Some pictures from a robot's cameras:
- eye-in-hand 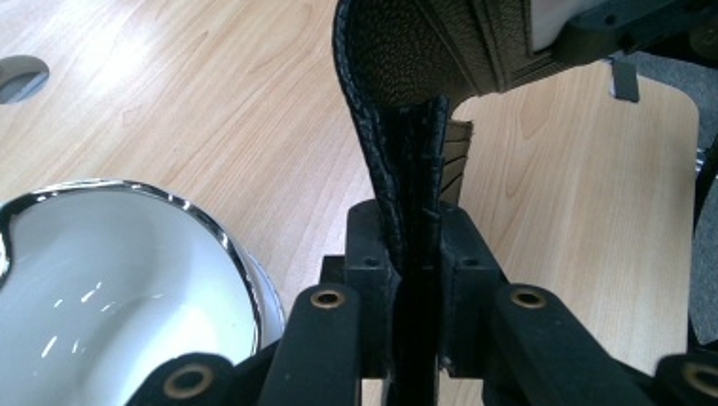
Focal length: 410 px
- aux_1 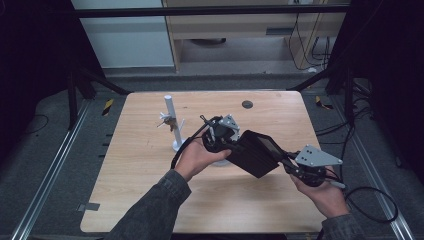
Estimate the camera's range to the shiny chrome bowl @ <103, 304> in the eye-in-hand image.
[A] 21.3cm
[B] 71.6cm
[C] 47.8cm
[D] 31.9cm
A
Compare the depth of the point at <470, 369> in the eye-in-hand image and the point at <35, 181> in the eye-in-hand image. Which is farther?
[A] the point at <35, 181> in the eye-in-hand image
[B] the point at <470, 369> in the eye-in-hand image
A
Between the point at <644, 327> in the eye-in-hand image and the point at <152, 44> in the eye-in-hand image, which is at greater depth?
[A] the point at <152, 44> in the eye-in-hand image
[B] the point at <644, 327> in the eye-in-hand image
A
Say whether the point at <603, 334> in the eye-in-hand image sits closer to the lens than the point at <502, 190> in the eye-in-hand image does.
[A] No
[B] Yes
B
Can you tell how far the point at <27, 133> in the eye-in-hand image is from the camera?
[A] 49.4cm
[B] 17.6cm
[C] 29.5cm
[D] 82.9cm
C
